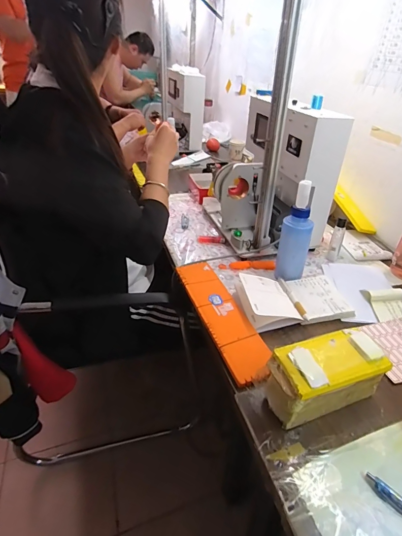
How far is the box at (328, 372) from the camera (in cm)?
47.2
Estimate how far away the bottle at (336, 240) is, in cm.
83.3
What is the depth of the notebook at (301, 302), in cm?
67.4
